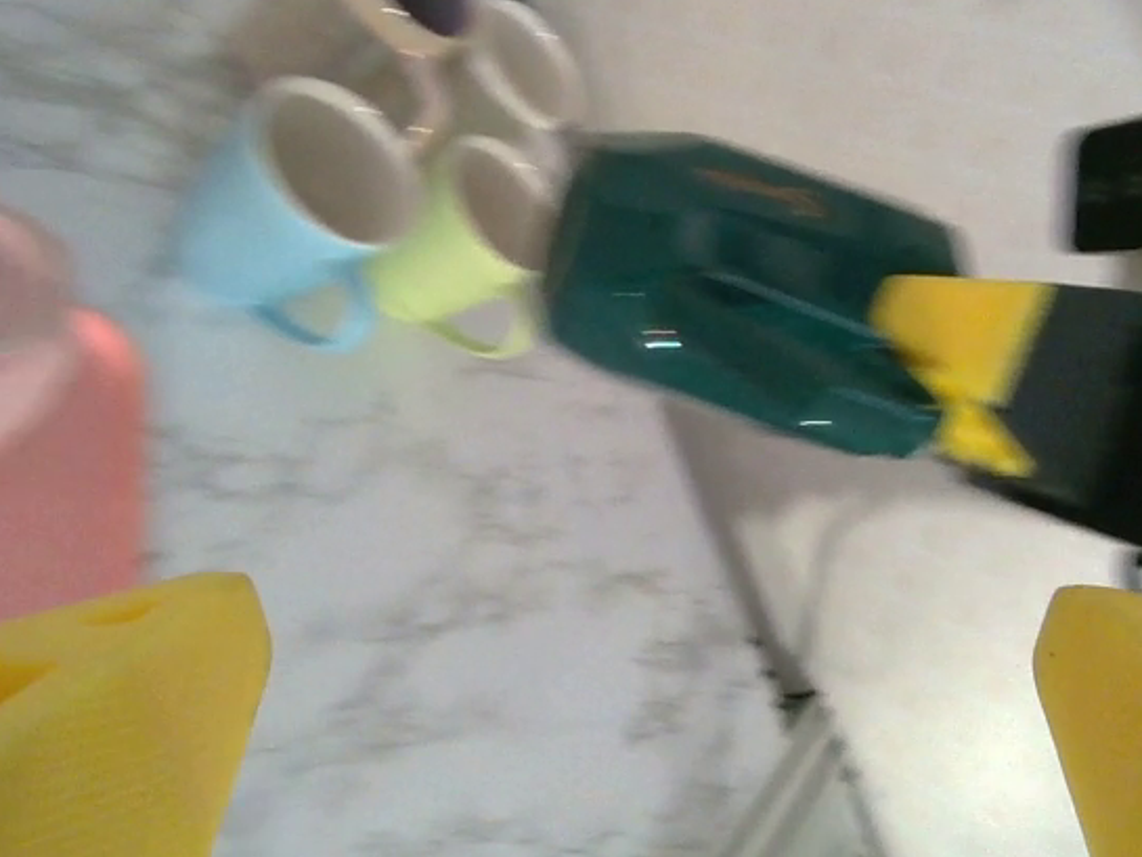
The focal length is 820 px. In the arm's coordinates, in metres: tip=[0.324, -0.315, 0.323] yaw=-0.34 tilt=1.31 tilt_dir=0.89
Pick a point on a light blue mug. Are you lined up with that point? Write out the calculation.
Light blue mug: pixel (294, 206)
Where the gripper would land if lowered vertically: left of the picture
Offset right in the picture: about 0.013 m
Offset up in the picture: about 0.217 m
Picture right, in the arm's axes = (cos(yaw), sin(yaw)) = (cos(-0.34), sin(-0.34)) = (0.943, -0.333)
Picture up, in the arm's axes = (-sin(yaw), cos(yaw)) = (0.333, 0.943)
Move = offset right * picture right + offset up * picture up = 0.013 * (0.943, -0.333) + 0.217 * (0.333, 0.943) = (0.085, 0.200) m
Target = tip + move = (0.324, -0.315) + (0.085, 0.200) = (0.409, -0.115) m
Length of the move = sqrt(0.085^2 + 0.200^2) = 0.217 m
Lined up (within 0.02 m)? 0.217 >= 0.02, so no
